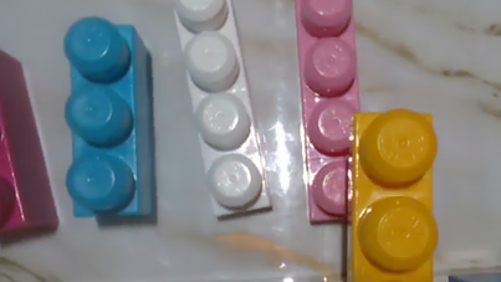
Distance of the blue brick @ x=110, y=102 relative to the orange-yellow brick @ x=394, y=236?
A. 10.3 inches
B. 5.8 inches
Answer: B.
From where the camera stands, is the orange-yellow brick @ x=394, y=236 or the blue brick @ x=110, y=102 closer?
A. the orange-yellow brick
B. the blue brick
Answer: A.
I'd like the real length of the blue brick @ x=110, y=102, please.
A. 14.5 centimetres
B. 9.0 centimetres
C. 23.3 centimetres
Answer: B.
